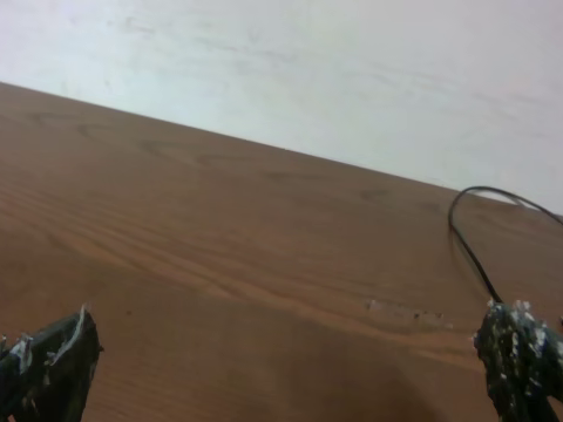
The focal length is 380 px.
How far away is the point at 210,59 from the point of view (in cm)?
59.4

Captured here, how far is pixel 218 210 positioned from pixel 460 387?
29.8 centimetres

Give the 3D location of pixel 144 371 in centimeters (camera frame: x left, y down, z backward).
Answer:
(9.6, 11.2, -26.6)

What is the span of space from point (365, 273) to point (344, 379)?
0.426 ft

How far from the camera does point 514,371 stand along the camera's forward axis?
8.2cm

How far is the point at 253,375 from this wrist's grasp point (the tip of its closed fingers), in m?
0.201

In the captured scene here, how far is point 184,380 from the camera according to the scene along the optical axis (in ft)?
0.867

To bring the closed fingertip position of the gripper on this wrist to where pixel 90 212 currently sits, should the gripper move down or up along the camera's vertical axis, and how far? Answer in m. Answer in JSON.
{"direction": "up", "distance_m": 0.032}

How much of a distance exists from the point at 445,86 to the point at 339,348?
410 millimetres

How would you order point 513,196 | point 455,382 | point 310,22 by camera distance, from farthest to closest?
point 513,196
point 310,22
point 455,382

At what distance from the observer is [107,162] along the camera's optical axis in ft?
1.665

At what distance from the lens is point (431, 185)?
599mm

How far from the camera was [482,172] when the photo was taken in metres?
0.578

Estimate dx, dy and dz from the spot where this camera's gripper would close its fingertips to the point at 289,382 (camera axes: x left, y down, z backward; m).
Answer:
(-0.006, 0.090, -0.179)

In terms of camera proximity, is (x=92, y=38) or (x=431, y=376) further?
(x=92, y=38)

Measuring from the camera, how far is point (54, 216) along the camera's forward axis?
0.394 meters

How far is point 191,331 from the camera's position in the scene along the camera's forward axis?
11.82 inches

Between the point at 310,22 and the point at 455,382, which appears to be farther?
the point at 310,22

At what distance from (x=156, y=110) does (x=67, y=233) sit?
1.137ft

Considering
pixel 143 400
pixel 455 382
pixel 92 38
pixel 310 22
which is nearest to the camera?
pixel 143 400

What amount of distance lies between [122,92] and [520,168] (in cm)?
65.4

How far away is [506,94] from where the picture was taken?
0.520m

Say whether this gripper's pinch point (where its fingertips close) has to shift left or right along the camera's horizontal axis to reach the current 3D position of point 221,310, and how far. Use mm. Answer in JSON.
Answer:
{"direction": "left", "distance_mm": 50}

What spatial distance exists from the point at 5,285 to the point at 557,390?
36.9cm

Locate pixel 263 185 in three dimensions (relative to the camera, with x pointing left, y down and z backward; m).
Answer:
(0.025, -0.034, -0.518)

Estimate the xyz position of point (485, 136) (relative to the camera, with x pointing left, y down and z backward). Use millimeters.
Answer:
(-297, -109, -552)

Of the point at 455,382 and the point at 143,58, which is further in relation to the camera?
the point at 143,58
